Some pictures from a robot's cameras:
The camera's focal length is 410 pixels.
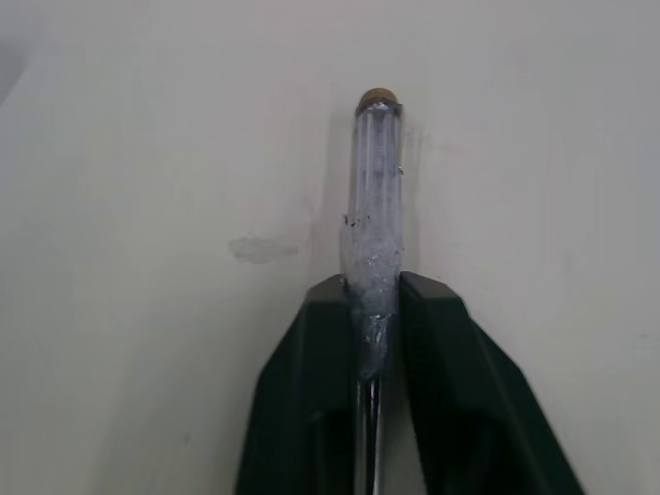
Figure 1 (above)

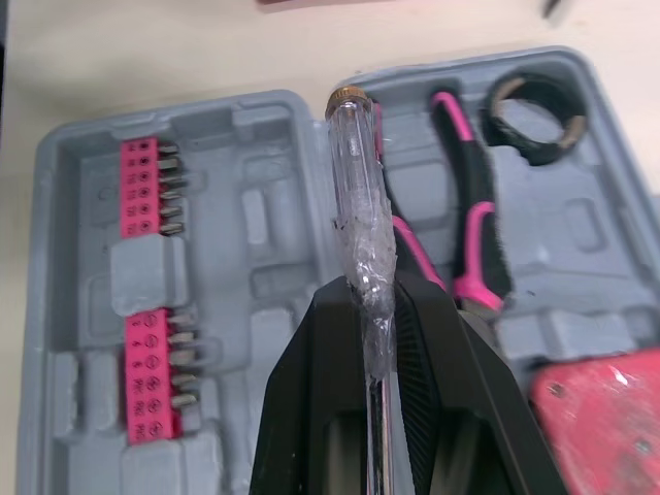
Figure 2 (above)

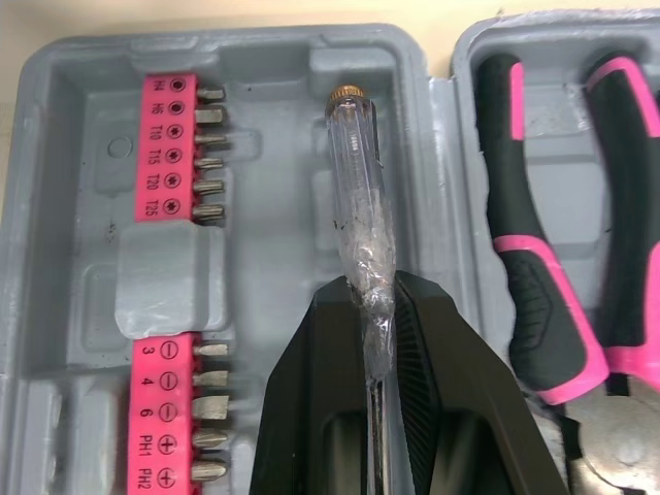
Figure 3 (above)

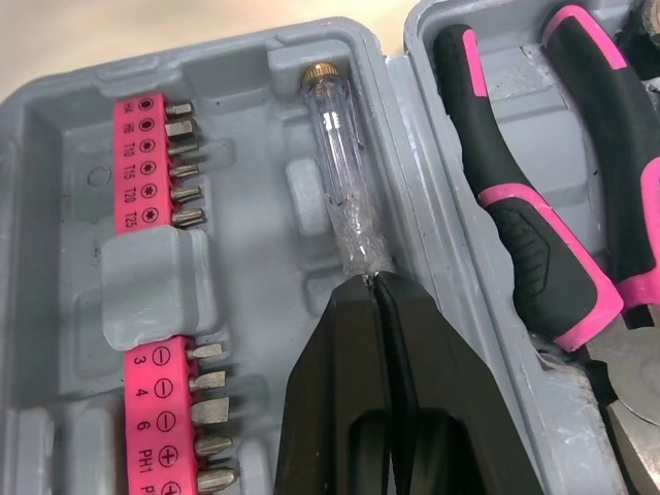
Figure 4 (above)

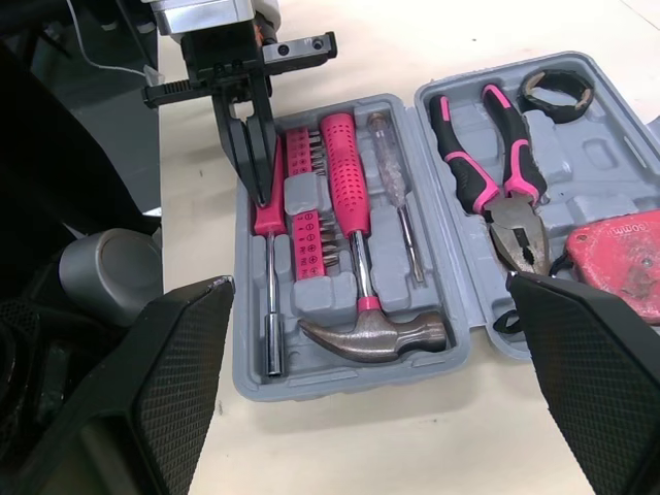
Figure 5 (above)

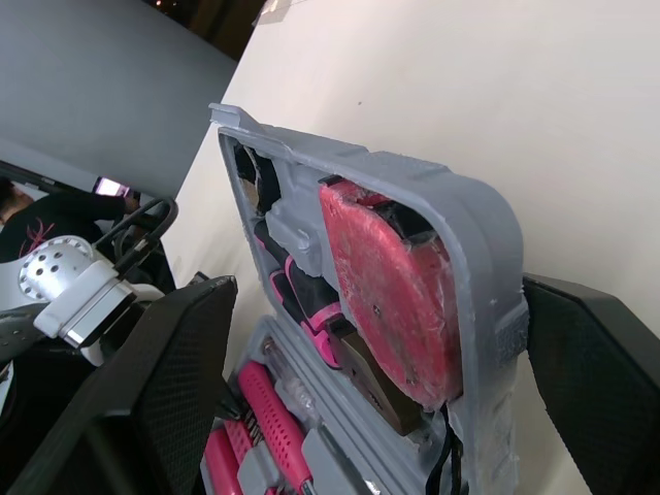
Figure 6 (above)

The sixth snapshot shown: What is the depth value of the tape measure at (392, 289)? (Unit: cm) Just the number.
9.2
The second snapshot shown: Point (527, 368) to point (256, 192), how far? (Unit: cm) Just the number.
12.5
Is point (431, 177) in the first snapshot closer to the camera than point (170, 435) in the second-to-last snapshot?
no
